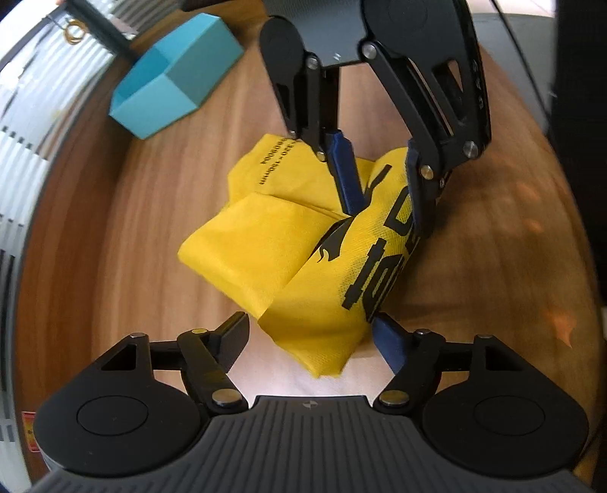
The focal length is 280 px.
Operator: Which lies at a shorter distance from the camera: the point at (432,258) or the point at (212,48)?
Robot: It looks like the point at (432,258) is nearer.
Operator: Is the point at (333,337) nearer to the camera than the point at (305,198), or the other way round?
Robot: The point at (333,337) is nearer the lens.
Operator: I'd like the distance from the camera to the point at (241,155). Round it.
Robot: The point at (241,155) sits about 12 in away.
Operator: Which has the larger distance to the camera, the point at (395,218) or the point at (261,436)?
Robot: The point at (395,218).
